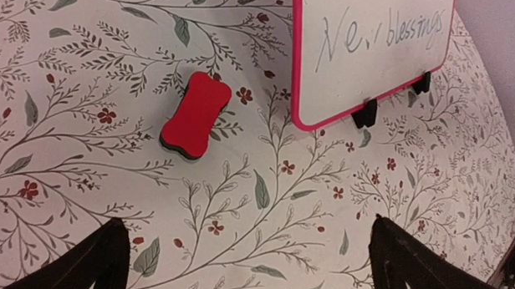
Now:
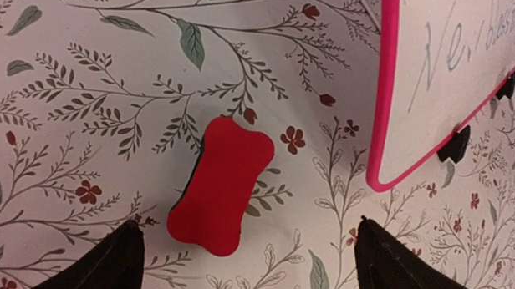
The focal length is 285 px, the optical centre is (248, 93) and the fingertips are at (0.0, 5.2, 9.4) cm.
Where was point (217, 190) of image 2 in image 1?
[195, 113]
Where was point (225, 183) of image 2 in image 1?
[200, 109]
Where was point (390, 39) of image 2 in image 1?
[297, 23]
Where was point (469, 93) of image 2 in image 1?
[375, 75]
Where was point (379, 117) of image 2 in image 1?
[294, 71]
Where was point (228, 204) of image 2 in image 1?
[201, 122]
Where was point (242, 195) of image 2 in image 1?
[210, 118]
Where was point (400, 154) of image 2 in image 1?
[315, 105]
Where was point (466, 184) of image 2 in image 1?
[383, 149]
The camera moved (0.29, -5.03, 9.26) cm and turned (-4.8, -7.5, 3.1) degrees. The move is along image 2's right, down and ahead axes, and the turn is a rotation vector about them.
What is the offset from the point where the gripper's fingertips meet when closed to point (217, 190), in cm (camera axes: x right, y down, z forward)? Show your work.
Match in image 1: (195, 113)
Lens distortion: small
Without the rotation = (195, 113) rotated by (4.8, 7.5, -3.1) degrees = (233, 91)
Disparity in y = 91 − 190 = -99 px
Pixels from centre = 91 − 93 = -2 px
Depth = (focal length × move down − pixels from centre × move ahead) ÷ disparity = (285 × (-5.03) − (-2) × 9.26) ÷ (-99) = (-1433.55 − (-18.52)) ÷ (-99) = -1415.03 ÷ (-99) = 14.3 cm
Right of the camera ≈ -1.6 cm
Down from the camera ≈ 5.0 cm
Offset = (right, down, depth) − fingertips = (-1.6, 5.0, 14.3) − (0.0, 5.2, 9.4) = (-1.6, -0.2, 4.9) cm
Between the fingers? no
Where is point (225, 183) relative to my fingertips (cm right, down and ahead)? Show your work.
Match in image 1: (200, 109)
Lens distortion: small
Without the rotation = (200, 109) rotated by (4.8, 7.5, -3.1) degrees = (238, 87)
Disparity in y = 87 − 183 = -96 px
Pixels from centre = 87 − 93 = -6 px
Depth = (focal length × move down − pixels from centre × move ahead) ÷ disparity = (285 × (-5.03) − (-6) × 9.26) ÷ (-96) = (-1433.55 − (-55.56)) ÷ (-96) = -1377.99 ÷ (-96) = 14.4 cm
Right of the camera ≈ -1.2 cm
Down from the camera ≈ 4.7 cm
Offset = (right, down, depth) − fingertips = (-1.2, 4.7, 14.4) − (0.0, 5.2, 9.4) = (-1.2, -0.5, 5.0) cm
Between the fingers? no
